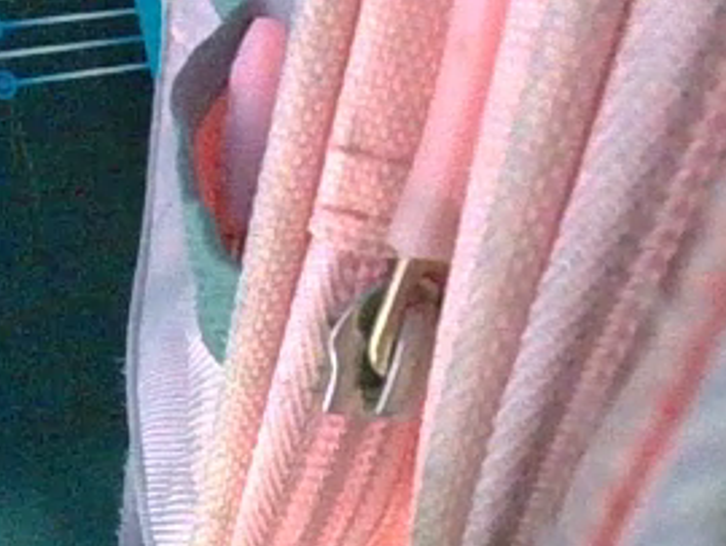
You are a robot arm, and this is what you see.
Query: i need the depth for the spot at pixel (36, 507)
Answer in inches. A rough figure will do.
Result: Roughly 29 inches from the viewpoint.
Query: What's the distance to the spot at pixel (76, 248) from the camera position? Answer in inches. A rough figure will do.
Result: About 29 inches.
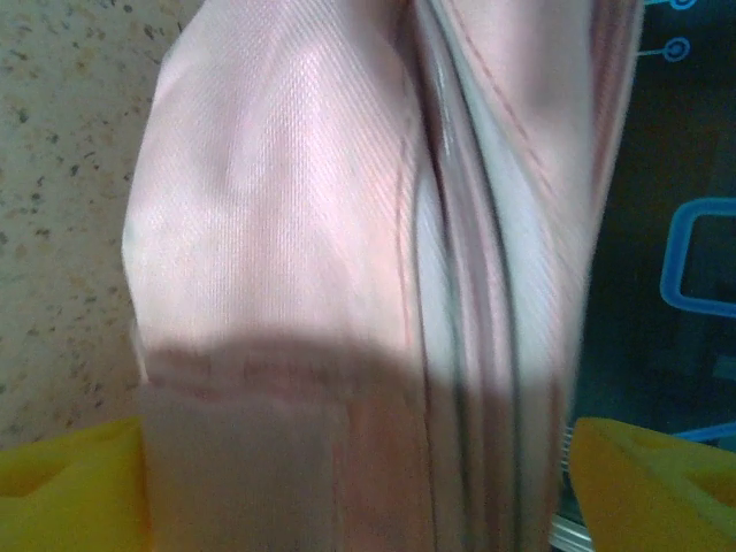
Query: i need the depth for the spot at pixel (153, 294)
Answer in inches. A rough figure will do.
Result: Roughly 4 inches from the viewpoint.
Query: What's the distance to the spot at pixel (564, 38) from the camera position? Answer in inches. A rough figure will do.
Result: About 3 inches.
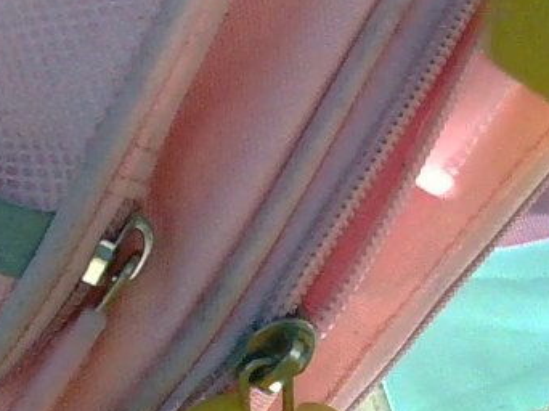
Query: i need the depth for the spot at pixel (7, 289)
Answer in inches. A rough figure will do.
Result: Roughly 3 inches from the viewpoint.
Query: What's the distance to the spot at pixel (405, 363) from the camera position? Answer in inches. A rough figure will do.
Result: About 9 inches.
